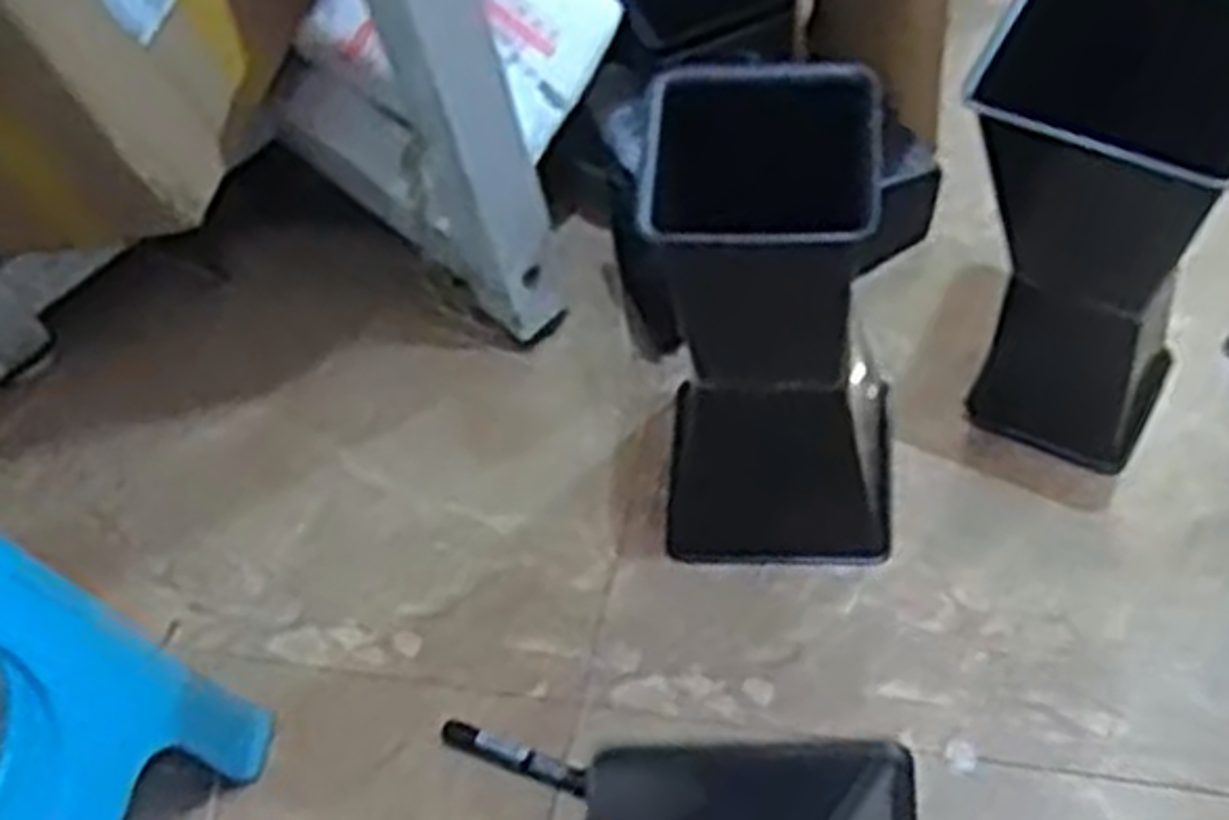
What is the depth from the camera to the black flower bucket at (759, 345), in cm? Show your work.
Edges: (756, 64), (771, 564)
Real size across the view ≈ 29.4 cm
Apparent size = √((771 - 756)² + (564 - 64)²) = 500 px
Focal length ≈ 1430 px
Distance = focal length × real size / apparent size = 1430 × 29.4 / 500 = 84.1 cm
